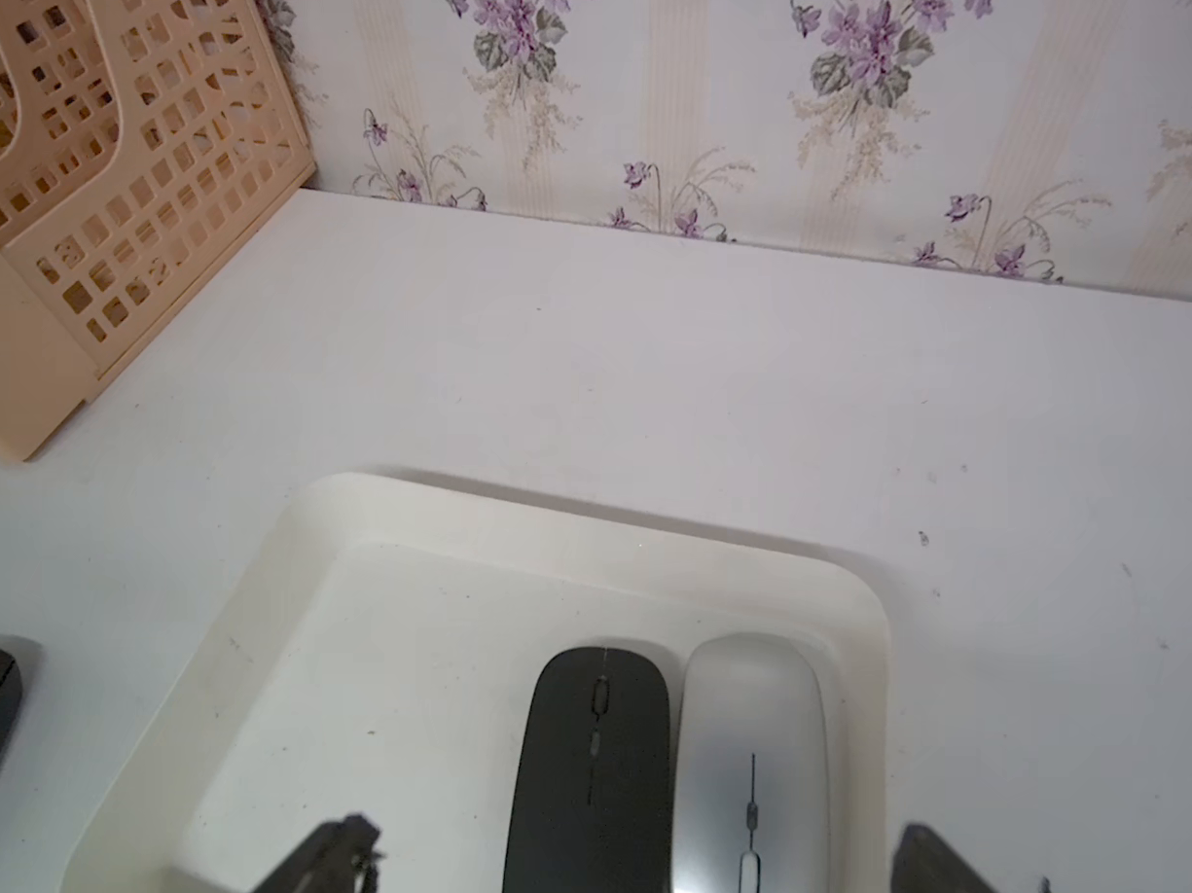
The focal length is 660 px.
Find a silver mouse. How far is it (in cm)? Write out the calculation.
Position in the image: (754, 759)
Endpoints: (676, 798), (828, 805)
Span in pixels = sqrt((828 - 676)^2 + (805 - 798)^2) = 152 px
Actual span ≈ 5.6 cm
Depth = focal length * actual span / span in pixels = 660 * 5.6 / 152 = 24.3 cm
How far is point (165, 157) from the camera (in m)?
0.435
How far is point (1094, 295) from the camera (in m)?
0.432
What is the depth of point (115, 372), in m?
0.424
